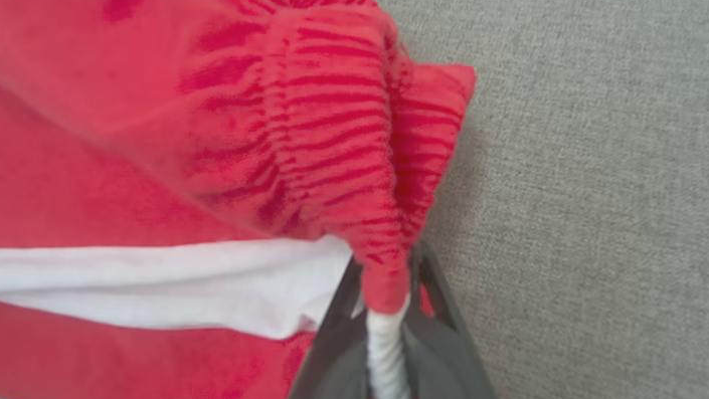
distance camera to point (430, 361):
2.8 inches
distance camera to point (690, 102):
4.7 inches
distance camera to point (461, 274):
4.5 inches
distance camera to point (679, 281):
3.9 inches
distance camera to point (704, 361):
3.6 inches
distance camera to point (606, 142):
4.7 inches
